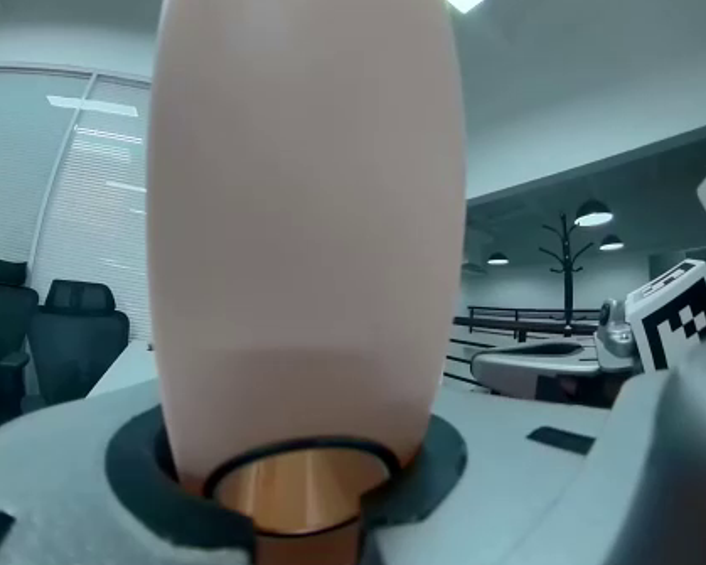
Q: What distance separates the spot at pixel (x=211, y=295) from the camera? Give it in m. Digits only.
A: 0.040
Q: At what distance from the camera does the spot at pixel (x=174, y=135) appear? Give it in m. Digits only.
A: 0.030
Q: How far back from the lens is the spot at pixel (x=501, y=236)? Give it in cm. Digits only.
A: 581.6
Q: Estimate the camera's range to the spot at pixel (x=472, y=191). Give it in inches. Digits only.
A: 100.7
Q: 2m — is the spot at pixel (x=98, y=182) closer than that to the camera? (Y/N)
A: Y
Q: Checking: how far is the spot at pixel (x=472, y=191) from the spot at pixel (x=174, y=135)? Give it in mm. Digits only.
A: 2979
